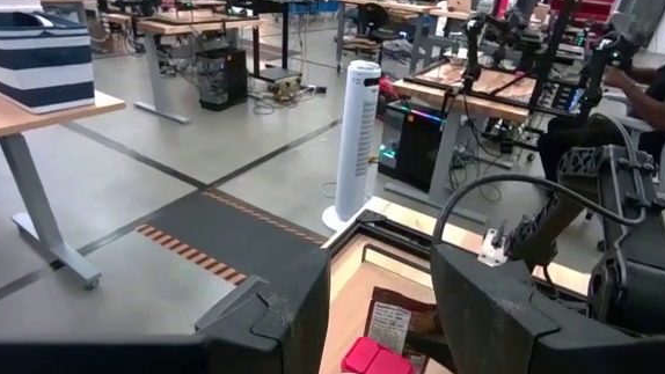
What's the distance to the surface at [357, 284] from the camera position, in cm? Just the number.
56.2
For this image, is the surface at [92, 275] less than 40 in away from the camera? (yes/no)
No.
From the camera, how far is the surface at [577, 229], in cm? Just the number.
241.3
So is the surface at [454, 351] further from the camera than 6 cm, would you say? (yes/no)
Yes.
